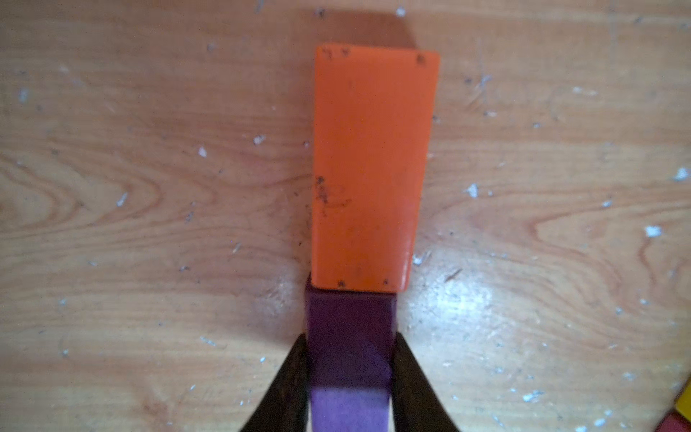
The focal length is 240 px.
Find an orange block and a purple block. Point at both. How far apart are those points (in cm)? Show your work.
Orange block: at (373, 258), depth ~ 6.9 cm
Purple block: at (351, 320), depth ~ 7.6 cm
Difference across the image ~ 2.0 cm
Depth difference = 7.6 - 6.9 = 0.7 cm
Straight-line distance = sqrt(difference across the image**2 + depth difference**2) = sqrt(2.0**2 + 0.7**2) = 2.1 cm
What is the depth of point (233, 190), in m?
0.079
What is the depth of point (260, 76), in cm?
7.0
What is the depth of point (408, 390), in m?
0.068
